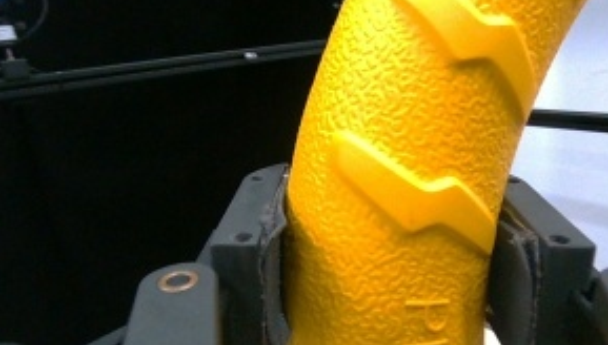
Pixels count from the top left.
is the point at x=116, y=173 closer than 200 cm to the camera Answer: yes
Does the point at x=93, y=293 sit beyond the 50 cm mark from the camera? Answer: yes
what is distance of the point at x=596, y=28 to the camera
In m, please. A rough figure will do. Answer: The camera is 1.37 m from the point at x=596, y=28.
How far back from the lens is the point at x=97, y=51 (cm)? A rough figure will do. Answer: Approximately 108 cm.
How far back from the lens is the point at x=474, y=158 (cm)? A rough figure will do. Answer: Somewhere near 7 cm.
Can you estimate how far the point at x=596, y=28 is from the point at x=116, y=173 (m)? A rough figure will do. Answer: About 1.48 m apart.
